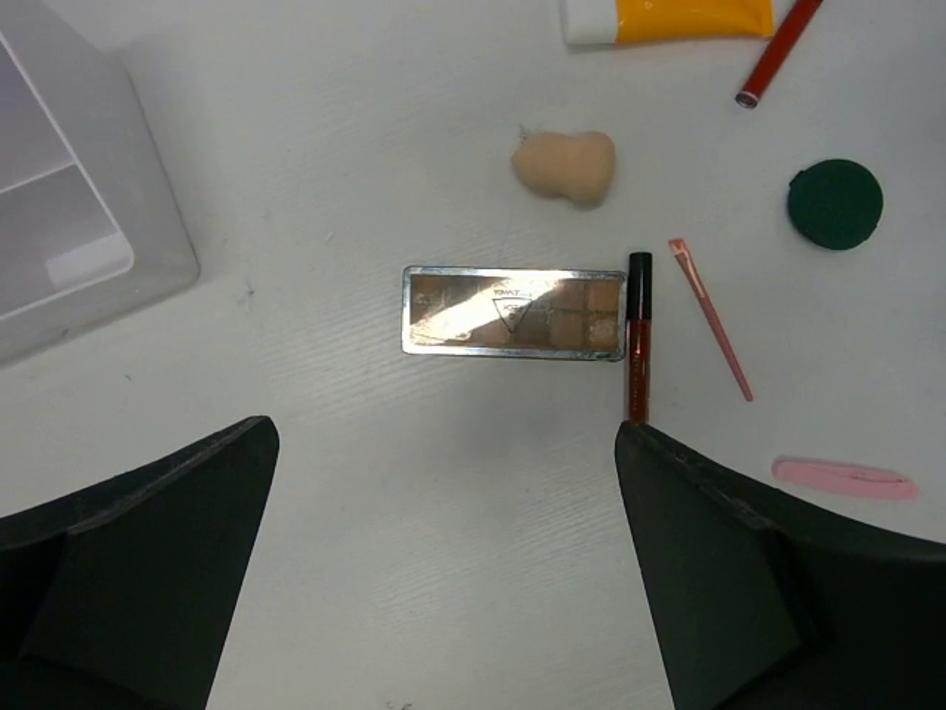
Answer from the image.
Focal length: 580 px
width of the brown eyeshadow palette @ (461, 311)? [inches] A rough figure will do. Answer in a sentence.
A gripper closing on the brown eyeshadow palette @ (461, 311) needs an opening of about 2 in.
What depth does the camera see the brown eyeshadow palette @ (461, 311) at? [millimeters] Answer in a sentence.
Measured from the camera, the brown eyeshadow palette @ (461, 311) is 338 mm away.
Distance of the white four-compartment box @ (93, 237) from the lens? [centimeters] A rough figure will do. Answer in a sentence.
The range from the camera to the white four-compartment box @ (93, 237) is 34 cm.
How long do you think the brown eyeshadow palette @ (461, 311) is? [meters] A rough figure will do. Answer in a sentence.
The estimated length of the brown eyeshadow palette @ (461, 311) is 0.13 m.
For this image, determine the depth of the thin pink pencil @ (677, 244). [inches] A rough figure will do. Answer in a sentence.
Relative to the camera, the thin pink pencil @ (677, 244) sits at a depth of 13 in.
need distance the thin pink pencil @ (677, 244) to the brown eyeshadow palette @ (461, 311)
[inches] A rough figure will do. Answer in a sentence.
The straight-line distance between the thin pink pencil @ (677, 244) and the brown eyeshadow palette @ (461, 311) is 5 in.
